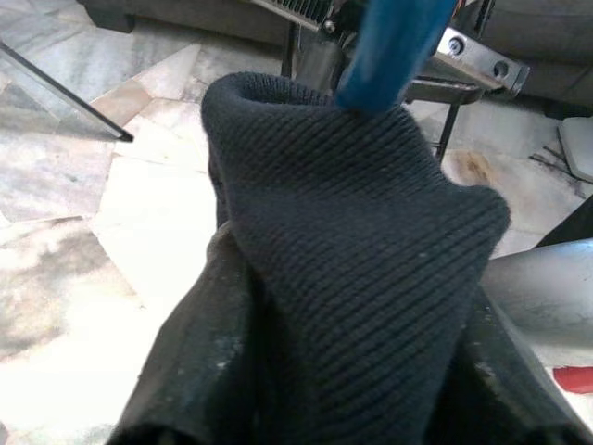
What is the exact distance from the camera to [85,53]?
3.744ft

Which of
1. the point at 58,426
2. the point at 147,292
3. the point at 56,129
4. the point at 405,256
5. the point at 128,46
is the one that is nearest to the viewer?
the point at 405,256

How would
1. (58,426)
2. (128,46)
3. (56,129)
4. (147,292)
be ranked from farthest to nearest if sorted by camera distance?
1. (128,46)
2. (56,129)
3. (147,292)
4. (58,426)

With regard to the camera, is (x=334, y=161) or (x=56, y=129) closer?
(x=334, y=161)

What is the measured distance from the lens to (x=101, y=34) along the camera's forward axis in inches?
46.88

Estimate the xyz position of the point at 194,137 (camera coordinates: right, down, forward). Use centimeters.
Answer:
(-28.7, -24.0, 102.9)

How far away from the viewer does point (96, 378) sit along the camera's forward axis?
0.712 metres

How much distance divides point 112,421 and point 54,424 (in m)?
0.100

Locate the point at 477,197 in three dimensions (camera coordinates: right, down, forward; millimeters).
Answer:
(30, -4, 60)

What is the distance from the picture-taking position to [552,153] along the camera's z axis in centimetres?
115.3

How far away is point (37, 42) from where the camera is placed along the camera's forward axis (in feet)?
3.740

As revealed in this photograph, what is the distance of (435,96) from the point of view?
2.178 feet

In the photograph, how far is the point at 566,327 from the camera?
216 millimetres

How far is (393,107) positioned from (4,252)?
1.007 metres

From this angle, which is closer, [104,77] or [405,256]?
[405,256]

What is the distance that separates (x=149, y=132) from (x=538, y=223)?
110.4 centimetres

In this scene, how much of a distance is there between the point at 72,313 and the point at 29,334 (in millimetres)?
84

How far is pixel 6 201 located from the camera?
0.874 metres

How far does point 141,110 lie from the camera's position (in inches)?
41.45

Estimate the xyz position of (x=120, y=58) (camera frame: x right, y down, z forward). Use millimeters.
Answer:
(-551, -517, 1147)

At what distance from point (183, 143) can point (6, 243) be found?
47.5 centimetres

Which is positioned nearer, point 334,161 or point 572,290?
point 334,161
